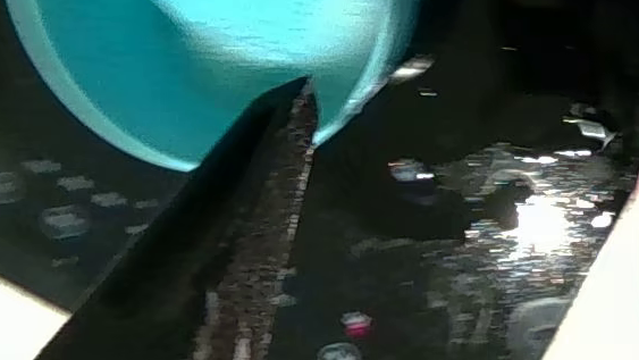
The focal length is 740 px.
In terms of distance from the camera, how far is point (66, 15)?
0.246m

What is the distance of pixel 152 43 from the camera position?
25.8 centimetres

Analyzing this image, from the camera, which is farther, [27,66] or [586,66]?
[27,66]

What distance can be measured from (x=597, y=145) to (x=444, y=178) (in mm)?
54

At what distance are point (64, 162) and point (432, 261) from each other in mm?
143

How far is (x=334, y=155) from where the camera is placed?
26.9 cm

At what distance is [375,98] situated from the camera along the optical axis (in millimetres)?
256

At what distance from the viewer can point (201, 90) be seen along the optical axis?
26.0 cm

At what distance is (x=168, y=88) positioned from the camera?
10.09 inches

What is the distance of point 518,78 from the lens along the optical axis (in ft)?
0.783

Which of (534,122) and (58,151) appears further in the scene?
(58,151)

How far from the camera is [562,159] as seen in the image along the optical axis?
242 mm

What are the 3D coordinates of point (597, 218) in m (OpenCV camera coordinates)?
(0.095, 0.014, 0.245)

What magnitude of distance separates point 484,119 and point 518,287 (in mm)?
63

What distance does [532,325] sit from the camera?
26.4 centimetres

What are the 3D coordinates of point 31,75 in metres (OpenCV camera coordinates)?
(-0.103, -0.038, 0.295)

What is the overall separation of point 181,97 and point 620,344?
0.176 m

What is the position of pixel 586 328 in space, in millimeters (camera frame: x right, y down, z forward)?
(96, 55, 259)

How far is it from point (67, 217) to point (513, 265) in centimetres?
17.0

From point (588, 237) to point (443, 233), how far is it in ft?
0.168

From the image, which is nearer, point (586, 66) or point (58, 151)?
point (586, 66)
